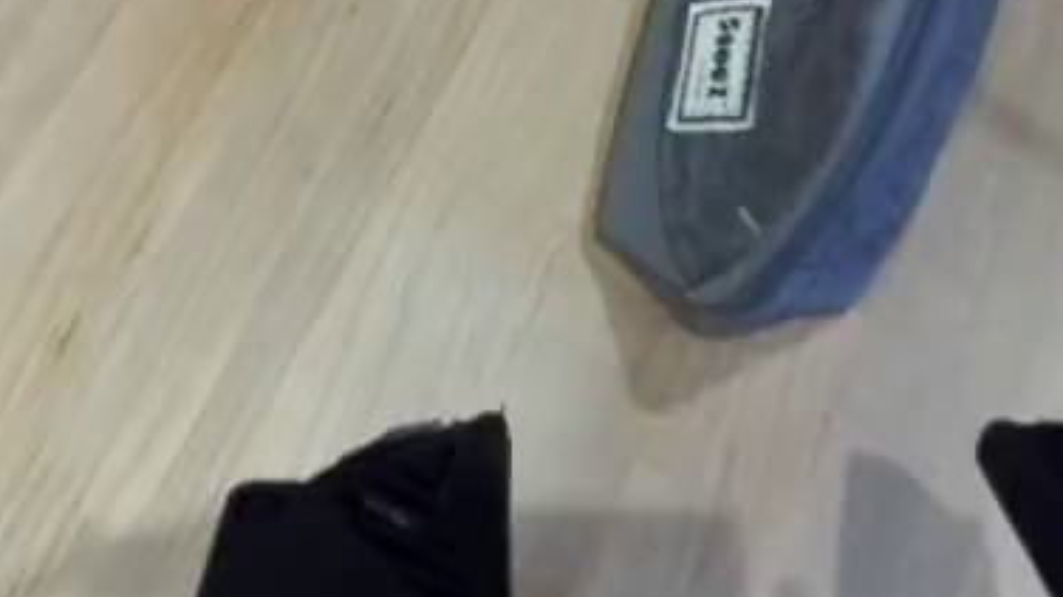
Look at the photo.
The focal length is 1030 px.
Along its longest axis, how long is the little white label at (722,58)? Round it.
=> 3 cm
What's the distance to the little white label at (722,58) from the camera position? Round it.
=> 25 cm
